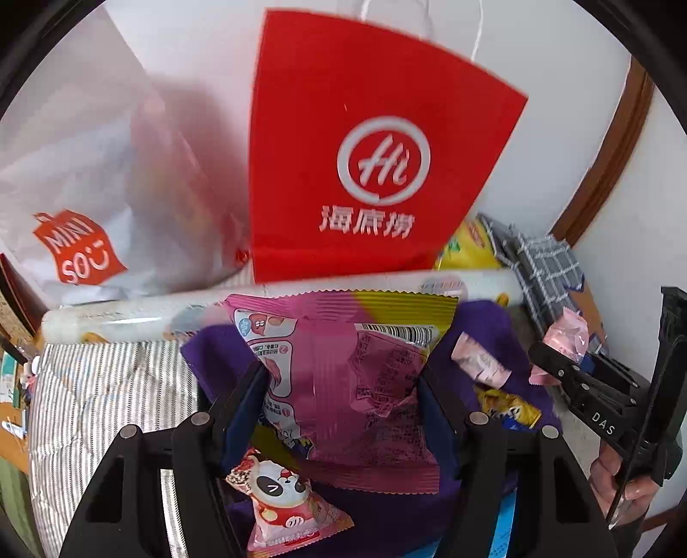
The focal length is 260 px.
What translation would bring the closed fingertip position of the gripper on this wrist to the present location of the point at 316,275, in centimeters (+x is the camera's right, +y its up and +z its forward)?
(-2.4, 6.0, 15.7)

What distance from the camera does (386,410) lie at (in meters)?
0.090

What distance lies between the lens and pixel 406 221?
25.4 cm

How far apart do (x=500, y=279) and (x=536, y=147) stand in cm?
26.2

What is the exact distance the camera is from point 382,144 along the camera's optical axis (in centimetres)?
18.6

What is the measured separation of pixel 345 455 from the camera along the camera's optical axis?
91 mm

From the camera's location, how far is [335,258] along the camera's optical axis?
277 mm

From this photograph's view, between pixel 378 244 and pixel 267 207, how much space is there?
120mm

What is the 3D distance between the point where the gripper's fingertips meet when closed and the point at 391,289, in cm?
14.7

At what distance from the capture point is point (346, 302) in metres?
0.110

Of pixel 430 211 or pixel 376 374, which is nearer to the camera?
pixel 376 374

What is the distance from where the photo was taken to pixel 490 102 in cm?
15.0

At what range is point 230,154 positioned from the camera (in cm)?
25.2

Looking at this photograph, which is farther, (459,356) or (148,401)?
(459,356)

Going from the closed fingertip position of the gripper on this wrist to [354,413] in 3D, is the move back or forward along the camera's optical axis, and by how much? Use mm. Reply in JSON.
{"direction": "back", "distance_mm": 43}

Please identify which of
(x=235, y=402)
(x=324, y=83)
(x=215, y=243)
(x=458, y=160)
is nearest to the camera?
(x=235, y=402)

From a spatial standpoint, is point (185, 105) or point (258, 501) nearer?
point (258, 501)

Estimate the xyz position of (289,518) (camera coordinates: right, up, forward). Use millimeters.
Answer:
(-28, -126, 111)

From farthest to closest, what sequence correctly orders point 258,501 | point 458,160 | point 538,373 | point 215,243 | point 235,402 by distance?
point 215,243 → point 458,160 → point 538,373 → point 258,501 → point 235,402

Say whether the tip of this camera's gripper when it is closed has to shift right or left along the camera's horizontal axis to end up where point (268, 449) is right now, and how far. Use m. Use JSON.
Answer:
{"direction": "left", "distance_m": 0.030}

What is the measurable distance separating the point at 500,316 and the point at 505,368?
67mm

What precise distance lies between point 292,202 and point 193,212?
92 millimetres

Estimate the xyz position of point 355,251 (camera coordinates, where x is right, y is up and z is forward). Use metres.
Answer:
(0.018, 0.049, 0.275)

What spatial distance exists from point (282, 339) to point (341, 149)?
163 mm

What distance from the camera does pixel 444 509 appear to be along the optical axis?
6.19 inches

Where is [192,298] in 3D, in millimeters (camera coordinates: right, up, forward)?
(-129, 0, 207)

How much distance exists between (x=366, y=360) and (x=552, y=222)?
68.0 centimetres
